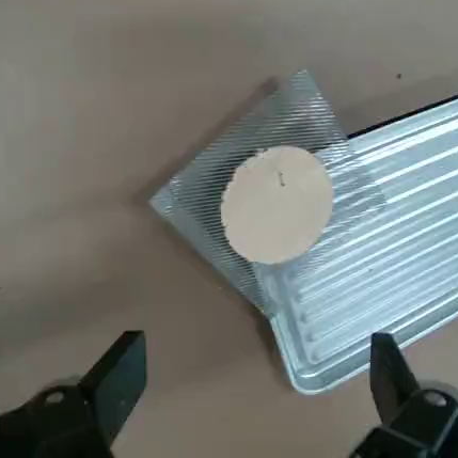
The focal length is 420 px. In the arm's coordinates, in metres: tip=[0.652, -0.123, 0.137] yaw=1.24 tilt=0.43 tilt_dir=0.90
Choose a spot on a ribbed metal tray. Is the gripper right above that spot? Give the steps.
Ribbed metal tray: at (414, 265)
Spot straight below the gripper: (195, 238)
Error right in the image ≈ 0.192 m
Error up in the image ≈ -0.055 m
Image right, in the arm's axes = (cos(yaw), sin(yaw)) = (cos(1.24), sin(1.24)) = (0.325, 0.946)
Image up, in the arm's axes = (-sin(yaw), cos(yaw)) = (-0.946, 0.325)
Move = error right × image right + error up × image up = 0.192 × (0.325, 0.946) + (-0.055) × (-0.946, 0.325) = (0.114, 0.164) m
New position = tip + move = (0.652, -0.123) + (0.114, 0.164) = (0.766, 0.041) m
Distance to move = √(0.114² + 0.164²) = 0.200 m
Lined up (within 0.02 m)? 0.200 ≥ 0.02, so no
